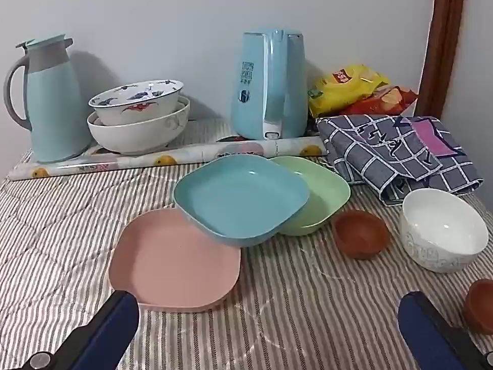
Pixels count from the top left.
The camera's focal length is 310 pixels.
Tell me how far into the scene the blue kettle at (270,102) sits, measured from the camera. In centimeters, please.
Roughly 46.9 cm.
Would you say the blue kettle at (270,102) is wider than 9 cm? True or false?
true
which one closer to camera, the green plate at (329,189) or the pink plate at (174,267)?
The pink plate is closest.
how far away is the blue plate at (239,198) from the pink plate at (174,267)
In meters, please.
Around 0.116 m, point to point.
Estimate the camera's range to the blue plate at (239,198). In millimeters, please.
It's 387 mm away.
